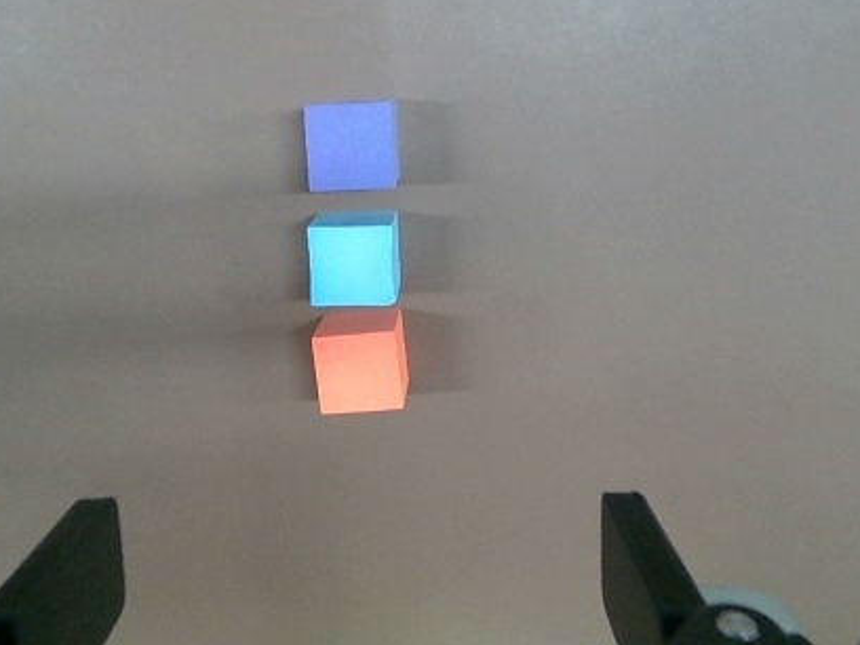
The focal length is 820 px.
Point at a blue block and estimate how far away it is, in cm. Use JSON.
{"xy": [353, 245], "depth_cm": 58.6}
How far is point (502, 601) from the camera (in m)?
0.696
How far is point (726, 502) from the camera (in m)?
0.667
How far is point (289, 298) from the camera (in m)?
0.657
